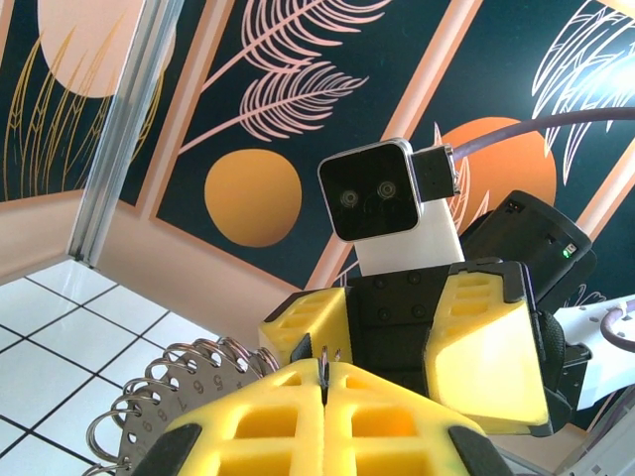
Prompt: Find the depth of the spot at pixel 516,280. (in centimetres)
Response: About 13.3 cm.

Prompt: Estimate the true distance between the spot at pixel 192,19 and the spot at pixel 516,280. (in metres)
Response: Around 0.681 m, point to point.

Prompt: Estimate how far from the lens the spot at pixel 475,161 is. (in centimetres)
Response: About 63.9 cm from the camera.

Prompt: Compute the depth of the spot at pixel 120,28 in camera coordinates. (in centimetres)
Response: I'd estimate 58.3 cm.

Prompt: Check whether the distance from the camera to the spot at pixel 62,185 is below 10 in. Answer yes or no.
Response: no

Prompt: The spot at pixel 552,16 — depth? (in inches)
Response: Somewhere near 22.6 in.

